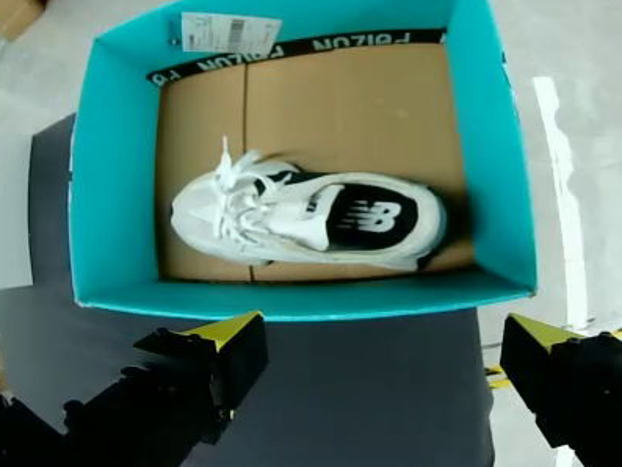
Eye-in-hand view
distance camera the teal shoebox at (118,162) 34.3cm
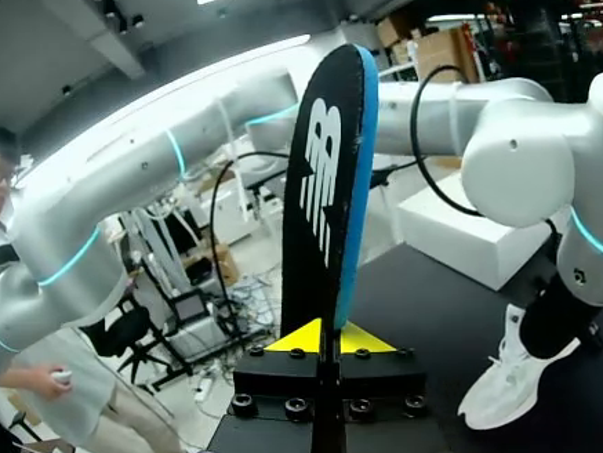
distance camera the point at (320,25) 440.9cm
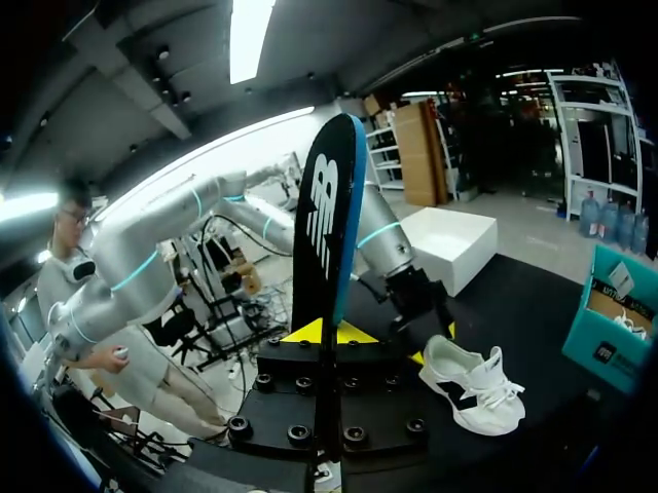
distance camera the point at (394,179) 540.7cm
